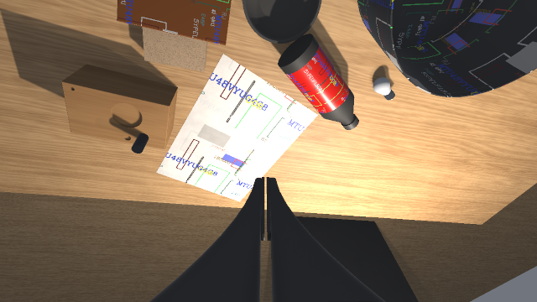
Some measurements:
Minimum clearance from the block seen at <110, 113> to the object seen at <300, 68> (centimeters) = 17
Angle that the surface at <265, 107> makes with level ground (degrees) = 0
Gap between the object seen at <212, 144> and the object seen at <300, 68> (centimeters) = 2
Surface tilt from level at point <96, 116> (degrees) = 0
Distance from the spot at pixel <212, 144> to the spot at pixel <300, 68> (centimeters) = 24
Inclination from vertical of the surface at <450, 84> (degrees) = 9
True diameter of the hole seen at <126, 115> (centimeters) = 4
